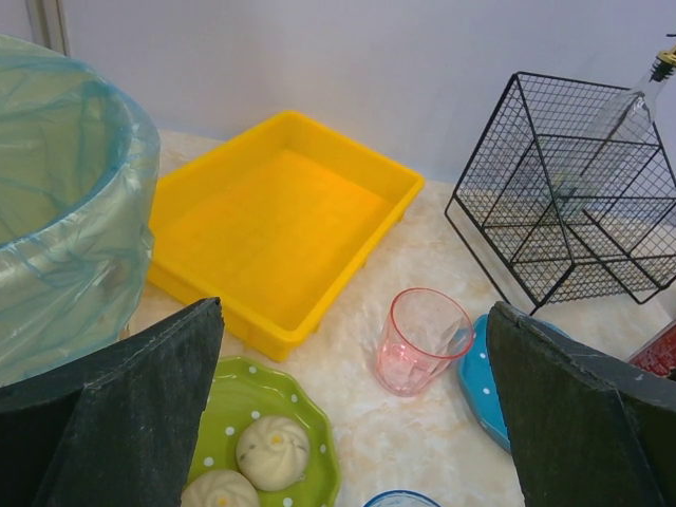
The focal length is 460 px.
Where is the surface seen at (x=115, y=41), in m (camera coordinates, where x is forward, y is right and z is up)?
(0.635, -0.308, 0.294)

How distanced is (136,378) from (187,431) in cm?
3.5

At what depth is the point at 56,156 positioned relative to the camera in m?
0.349

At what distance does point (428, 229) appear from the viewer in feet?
2.256

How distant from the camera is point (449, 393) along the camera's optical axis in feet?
1.592

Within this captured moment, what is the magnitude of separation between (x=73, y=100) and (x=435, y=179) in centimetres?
61.6

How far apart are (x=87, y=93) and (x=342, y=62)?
1.477 ft

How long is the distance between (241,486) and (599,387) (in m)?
0.318

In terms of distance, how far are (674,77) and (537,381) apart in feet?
2.788

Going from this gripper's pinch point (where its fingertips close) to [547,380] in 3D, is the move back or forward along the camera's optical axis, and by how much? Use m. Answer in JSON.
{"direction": "back", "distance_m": 0.049}

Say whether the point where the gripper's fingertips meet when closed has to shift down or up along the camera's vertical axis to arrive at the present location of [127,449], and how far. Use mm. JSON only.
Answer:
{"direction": "down", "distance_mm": 19}

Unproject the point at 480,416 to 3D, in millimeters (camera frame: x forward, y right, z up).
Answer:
(451, 142, -163)

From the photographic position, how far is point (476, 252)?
67.4cm

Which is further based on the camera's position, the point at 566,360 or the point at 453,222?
the point at 453,222

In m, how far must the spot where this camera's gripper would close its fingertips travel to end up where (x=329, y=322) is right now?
0.371

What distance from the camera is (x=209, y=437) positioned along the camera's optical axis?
38.5 cm

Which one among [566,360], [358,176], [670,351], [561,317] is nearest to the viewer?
[566,360]

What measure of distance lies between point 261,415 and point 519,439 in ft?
1.075

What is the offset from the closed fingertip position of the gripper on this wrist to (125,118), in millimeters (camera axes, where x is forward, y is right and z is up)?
(120, -129, 98)

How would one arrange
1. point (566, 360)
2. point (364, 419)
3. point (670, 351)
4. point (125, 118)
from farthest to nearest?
point (670, 351) > point (364, 419) > point (125, 118) > point (566, 360)

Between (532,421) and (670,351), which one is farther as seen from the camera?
(670,351)

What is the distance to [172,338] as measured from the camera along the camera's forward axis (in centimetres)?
11.2

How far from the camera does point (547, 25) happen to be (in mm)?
654

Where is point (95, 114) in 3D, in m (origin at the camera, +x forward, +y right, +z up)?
(0.302, -0.160, 0.092)

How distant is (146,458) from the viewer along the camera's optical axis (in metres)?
0.098

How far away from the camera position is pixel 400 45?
2.178 ft

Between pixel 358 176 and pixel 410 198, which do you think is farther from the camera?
pixel 358 176
